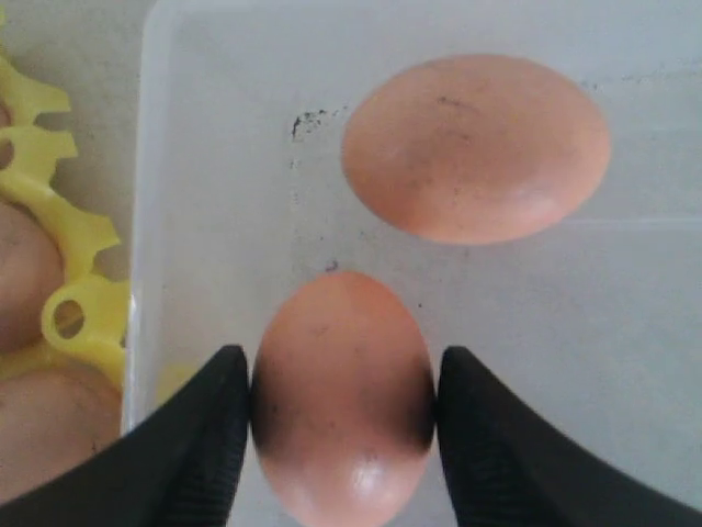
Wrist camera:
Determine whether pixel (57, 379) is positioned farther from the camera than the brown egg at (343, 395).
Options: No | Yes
Yes
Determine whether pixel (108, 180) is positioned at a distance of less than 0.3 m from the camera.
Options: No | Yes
Yes
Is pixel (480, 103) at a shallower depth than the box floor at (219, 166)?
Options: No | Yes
Yes
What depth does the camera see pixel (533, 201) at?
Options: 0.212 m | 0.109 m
0.109 m
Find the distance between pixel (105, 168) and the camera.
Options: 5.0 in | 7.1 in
7.1 in
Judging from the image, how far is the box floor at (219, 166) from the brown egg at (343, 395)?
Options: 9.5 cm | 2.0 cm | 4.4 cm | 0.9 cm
9.5 cm
